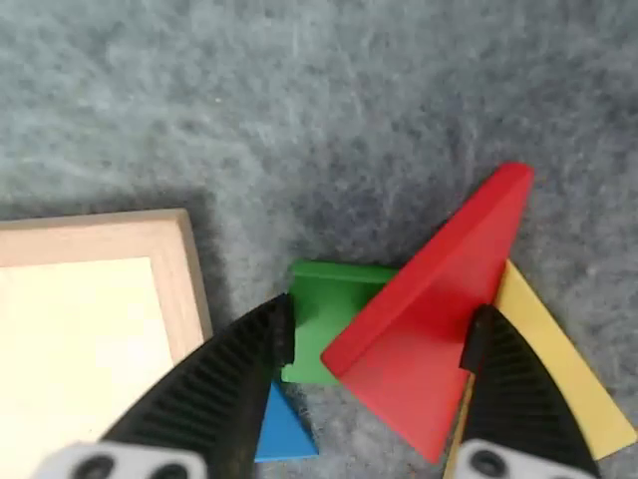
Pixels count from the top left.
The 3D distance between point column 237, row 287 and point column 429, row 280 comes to 2.2 inches.
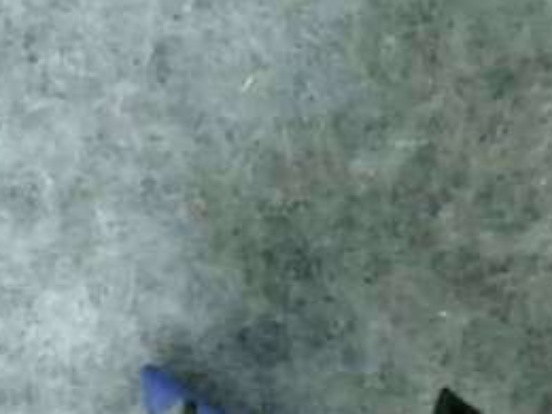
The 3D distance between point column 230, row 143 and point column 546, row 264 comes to 2.0 inches.
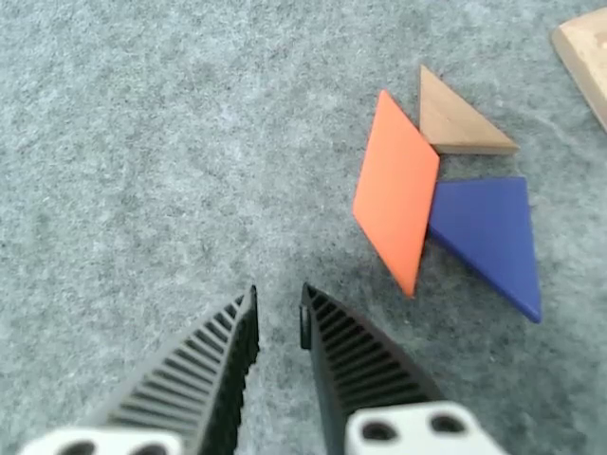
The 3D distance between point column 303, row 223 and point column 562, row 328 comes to 3.6 inches.
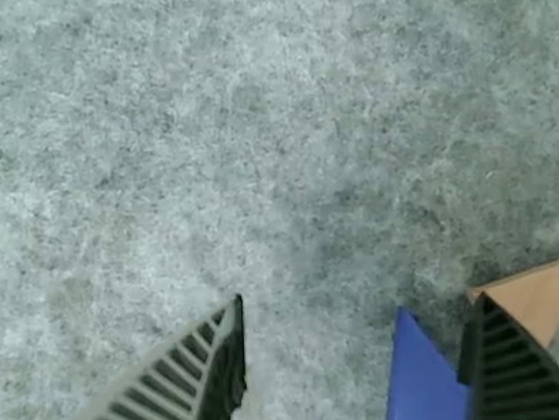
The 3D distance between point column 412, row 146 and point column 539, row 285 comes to 1.9 inches.
